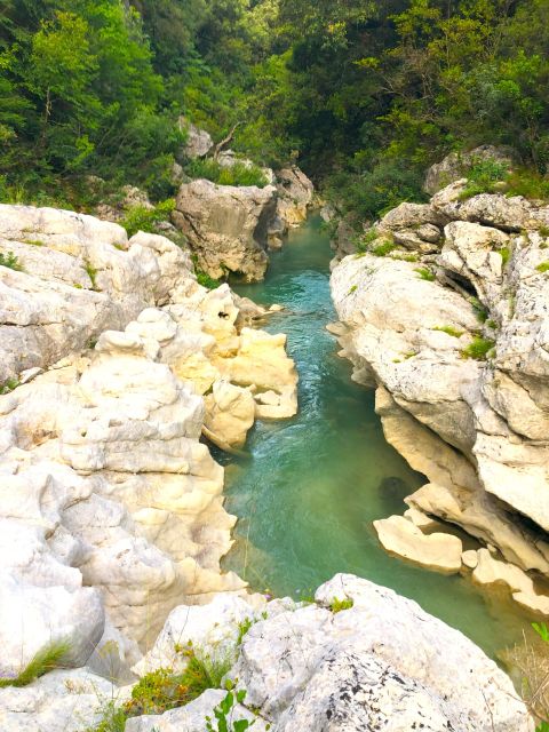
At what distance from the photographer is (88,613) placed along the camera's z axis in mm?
5059

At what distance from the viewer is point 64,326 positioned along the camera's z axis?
35.4 feet

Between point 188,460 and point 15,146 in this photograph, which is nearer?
point 188,460

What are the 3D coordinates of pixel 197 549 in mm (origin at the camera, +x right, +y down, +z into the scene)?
(-1430, 3401, 8992)

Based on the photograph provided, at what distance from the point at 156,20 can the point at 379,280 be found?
32203 mm

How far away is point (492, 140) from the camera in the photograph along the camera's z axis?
570 inches

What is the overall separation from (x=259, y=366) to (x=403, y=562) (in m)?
7.69

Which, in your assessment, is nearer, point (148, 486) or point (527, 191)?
point (148, 486)

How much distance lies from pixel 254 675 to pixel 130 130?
23.9 m

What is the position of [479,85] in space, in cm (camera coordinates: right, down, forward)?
(623, -852, 1472)

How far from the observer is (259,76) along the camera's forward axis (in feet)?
137

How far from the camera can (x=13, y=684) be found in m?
3.96

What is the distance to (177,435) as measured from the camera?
393 inches

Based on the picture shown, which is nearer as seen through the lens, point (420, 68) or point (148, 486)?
point (148, 486)

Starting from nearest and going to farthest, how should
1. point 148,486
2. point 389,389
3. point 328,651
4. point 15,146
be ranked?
1. point 328,651
2. point 148,486
3. point 389,389
4. point 15,146

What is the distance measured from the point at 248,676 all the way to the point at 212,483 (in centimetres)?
636

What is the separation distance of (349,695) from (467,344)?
900 cm

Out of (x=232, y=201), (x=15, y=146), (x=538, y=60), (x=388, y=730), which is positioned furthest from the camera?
(x=232, y=201)

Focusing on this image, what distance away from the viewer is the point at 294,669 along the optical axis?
3727 millimetres

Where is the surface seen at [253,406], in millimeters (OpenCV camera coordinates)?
(-578, 1109, 13258)

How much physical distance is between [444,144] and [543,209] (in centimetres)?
832

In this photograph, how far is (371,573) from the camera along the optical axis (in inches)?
358

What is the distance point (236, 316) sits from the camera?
16.6 m
